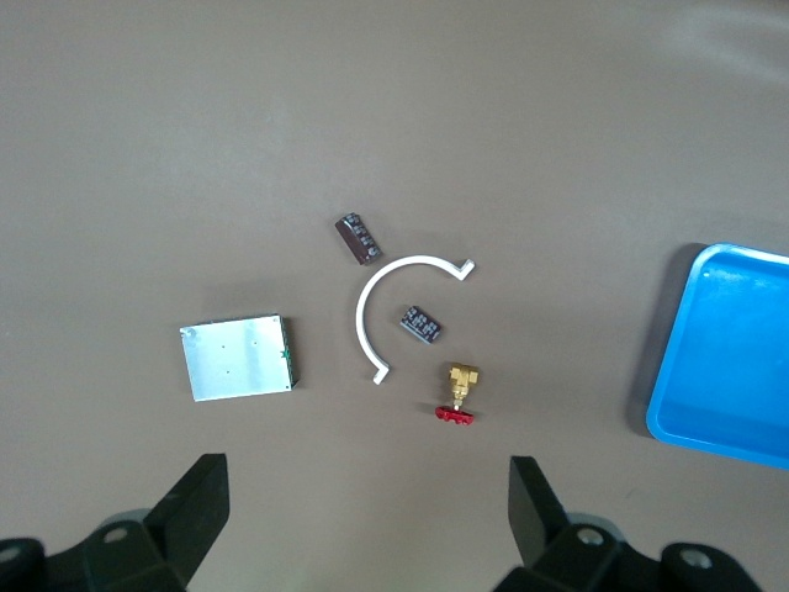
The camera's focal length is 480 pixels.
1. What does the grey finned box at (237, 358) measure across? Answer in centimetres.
13.0
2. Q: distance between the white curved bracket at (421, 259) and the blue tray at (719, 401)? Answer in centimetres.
44.4
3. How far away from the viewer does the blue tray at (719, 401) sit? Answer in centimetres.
63.4
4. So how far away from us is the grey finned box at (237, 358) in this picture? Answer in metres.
0.604
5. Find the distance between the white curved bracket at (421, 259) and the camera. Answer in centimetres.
60.7
